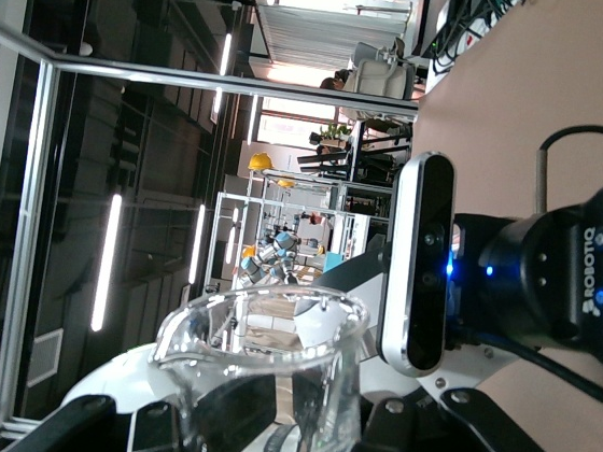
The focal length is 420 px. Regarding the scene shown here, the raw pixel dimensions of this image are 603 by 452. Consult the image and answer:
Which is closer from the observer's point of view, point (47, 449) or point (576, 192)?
point (47, 449)

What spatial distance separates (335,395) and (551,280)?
0.329 ft

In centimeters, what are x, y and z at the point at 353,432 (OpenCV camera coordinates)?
(1.3, 5.1, 10.4)

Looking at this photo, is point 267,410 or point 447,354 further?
point 447,354

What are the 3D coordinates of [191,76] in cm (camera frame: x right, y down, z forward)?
(-33.7, -45.7, 127.1)

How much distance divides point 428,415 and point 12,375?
1.55 m

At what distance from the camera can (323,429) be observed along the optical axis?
0.10m

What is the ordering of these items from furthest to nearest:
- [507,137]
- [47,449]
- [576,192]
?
[507,137], [576,192], [47,449]

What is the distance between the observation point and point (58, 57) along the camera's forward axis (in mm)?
1285

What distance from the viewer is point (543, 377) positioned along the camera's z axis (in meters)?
0.44

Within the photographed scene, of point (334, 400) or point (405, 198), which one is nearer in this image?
point (334, 400)

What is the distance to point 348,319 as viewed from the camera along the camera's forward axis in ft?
0.41

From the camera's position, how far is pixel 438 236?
17.4cm

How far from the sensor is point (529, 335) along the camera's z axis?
0.16 meters

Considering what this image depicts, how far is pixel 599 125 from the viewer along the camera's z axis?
1.315ft

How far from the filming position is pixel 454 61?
94.1 cm

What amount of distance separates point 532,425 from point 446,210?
40.3 centimetres

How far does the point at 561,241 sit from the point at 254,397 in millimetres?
129

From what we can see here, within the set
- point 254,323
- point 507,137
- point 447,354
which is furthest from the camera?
point 507,137

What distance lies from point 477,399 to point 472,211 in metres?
0.66

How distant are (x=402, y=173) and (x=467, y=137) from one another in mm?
668

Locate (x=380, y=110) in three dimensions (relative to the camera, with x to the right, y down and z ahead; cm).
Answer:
(24.6, -35.9, 127.5)

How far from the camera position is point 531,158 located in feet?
1.74
